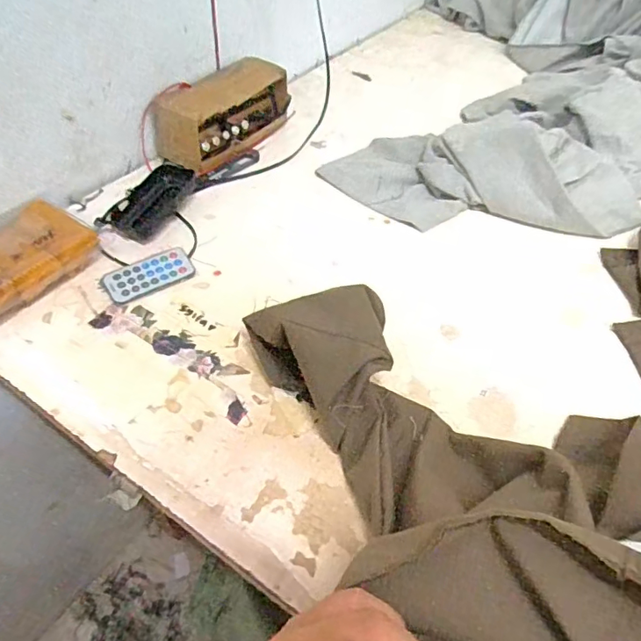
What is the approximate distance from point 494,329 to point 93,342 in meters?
0.372

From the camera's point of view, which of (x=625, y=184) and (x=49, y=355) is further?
(x=625, y=184)

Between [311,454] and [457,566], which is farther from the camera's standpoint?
[311,454]

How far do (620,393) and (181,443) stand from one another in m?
0.372

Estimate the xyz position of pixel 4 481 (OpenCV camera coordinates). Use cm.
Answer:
(-43.4, 22.2, 71.2)

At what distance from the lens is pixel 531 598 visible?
0.734 feet

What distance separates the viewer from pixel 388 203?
60.9 cm

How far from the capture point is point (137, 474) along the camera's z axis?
1.262 ft

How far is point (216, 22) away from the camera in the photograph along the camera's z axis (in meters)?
0.637

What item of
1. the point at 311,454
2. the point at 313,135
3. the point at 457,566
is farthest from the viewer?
the point at 313,135

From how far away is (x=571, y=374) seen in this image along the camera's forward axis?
0.465 metres

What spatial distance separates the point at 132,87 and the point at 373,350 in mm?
425

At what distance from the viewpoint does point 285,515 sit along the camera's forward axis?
0.373m

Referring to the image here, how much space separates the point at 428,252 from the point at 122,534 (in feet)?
2.791

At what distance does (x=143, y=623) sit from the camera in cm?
96.9

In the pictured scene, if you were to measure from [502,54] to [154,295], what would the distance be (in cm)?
76.0

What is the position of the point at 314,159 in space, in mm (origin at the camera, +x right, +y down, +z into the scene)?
(-7, -207, 667)

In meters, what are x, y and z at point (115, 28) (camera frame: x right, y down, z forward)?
(-0.210, -0.300, 0.532)

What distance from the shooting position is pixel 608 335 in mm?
493

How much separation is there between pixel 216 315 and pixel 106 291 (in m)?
0.107

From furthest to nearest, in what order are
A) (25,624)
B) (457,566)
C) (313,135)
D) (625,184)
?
(25,624), (313,135), (625,184), (457,566)

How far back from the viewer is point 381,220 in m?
0.597

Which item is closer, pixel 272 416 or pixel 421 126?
pixel 272 416
